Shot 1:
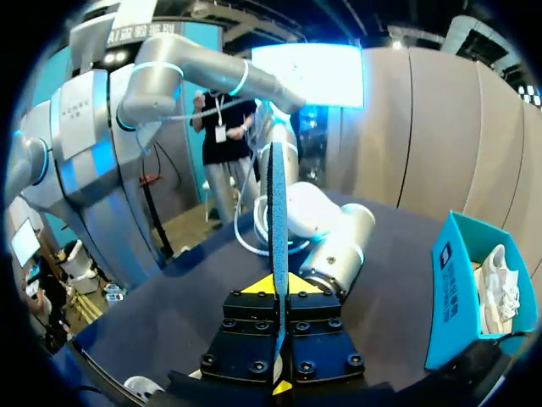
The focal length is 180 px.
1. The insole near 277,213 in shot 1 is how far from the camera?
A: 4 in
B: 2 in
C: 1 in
A: 4 in
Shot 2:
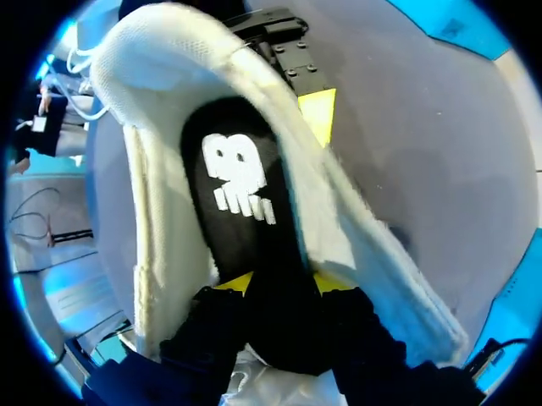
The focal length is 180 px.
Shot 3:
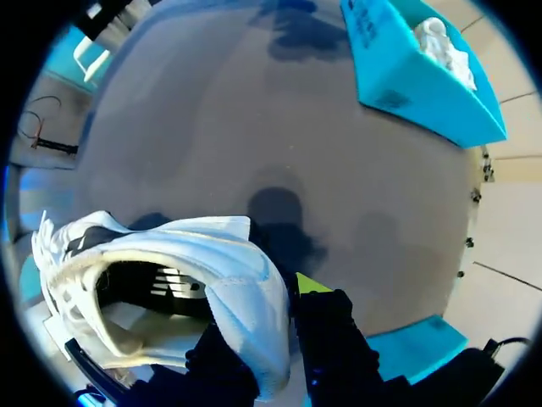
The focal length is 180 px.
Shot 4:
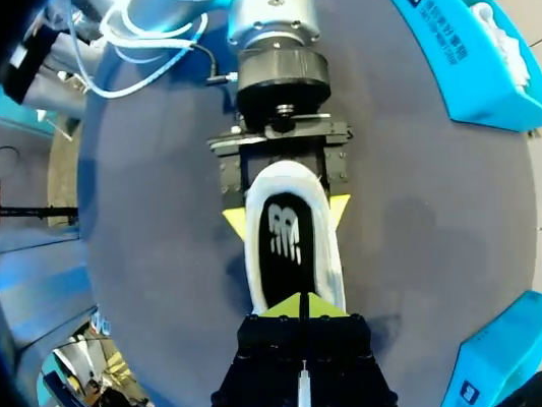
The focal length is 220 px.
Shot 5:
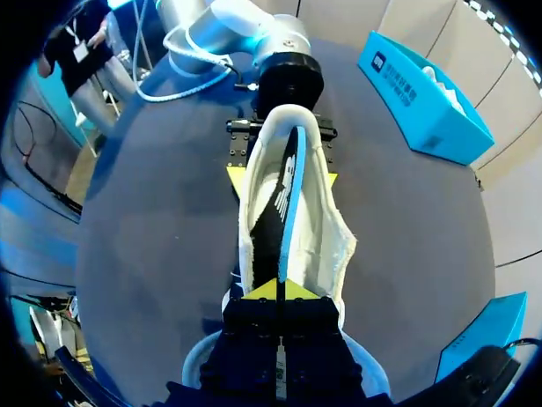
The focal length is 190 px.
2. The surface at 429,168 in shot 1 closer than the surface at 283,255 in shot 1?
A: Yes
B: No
B: No
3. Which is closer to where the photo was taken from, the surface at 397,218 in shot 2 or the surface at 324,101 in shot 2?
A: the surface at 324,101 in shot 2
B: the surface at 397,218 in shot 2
A: the surface at 324,101 in shot 2
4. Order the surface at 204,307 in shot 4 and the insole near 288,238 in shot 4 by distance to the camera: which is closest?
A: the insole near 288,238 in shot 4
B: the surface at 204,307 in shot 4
A: the insole near 288,238 in shot 4
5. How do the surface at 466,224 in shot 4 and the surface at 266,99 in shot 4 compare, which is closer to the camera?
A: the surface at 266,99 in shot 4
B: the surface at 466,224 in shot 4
A: the surface at 266,99 in shot 4
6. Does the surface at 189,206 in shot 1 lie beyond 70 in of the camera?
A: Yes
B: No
A: Yes
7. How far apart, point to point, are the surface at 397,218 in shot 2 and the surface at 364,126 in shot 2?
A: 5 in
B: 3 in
B: 3 in
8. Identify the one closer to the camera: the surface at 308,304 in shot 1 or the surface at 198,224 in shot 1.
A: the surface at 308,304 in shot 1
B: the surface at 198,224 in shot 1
A: the surface at 308,304 in shot 1
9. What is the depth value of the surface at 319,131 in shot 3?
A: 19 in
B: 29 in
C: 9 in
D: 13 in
C: 9 in
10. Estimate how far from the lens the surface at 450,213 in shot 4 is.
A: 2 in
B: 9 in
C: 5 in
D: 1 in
B: 9 in
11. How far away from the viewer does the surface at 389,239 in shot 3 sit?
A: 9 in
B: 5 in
A: 9 in
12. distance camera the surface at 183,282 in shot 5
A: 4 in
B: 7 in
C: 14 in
B: 7 in
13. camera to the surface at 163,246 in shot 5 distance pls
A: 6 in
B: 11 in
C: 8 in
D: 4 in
C: 8 in
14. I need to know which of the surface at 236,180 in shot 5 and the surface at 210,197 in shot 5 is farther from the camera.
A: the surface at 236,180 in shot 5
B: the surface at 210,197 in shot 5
B: the surface at 210,197 in shot 5
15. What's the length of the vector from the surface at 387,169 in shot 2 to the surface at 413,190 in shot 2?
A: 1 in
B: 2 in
A: 1 in
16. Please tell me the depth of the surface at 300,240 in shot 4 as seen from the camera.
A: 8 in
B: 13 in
A: 8 in
